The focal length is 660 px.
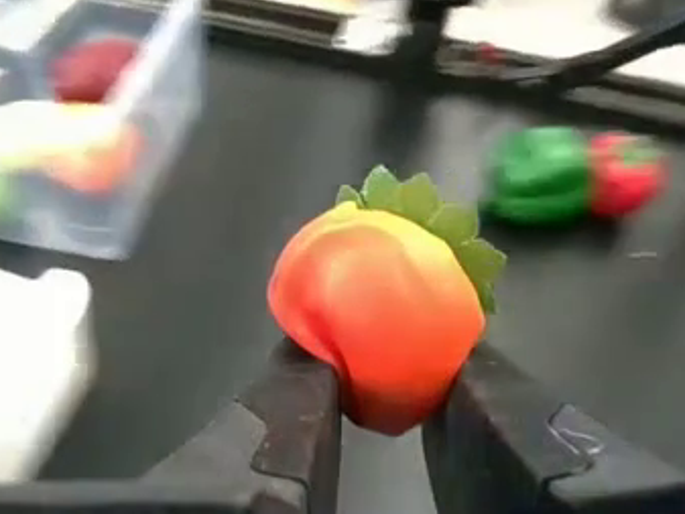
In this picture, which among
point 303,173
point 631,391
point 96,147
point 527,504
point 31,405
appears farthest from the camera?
point 303,173

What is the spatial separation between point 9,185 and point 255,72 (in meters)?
0.311

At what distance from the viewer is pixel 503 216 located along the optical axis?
557 millimetres

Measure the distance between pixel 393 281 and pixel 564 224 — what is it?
537 mm

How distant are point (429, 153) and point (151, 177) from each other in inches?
10.18

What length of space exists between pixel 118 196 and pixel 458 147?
32.8 centimetres

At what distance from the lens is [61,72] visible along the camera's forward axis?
22.06 inches

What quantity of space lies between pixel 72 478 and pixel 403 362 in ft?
1.243

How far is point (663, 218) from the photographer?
600 millimetres

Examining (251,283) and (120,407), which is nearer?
(120,407)

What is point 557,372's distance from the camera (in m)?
0.483

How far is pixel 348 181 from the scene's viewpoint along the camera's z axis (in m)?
0.588

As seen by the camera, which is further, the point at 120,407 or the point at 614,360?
the point at 614,360

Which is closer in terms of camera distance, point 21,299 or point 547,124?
point 21,299

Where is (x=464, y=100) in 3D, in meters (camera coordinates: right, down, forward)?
(0.126, -0.163, 0.683)

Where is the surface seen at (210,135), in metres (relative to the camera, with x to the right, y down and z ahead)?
(-0.124, -0.114, 0.610)

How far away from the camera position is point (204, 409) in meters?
0.433

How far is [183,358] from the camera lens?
456mm

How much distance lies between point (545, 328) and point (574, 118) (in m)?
0.278

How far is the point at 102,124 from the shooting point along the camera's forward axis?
37.8cm

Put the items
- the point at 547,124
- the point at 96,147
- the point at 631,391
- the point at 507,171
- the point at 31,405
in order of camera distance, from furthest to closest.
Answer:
the point at 547,124 → the point at 507,171 → the point at 631,391 → the point at 96,147 → the point at 31,405

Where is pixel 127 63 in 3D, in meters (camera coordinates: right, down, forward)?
(-0.189, -0.170, 0.565)

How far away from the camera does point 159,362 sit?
45.2 cm
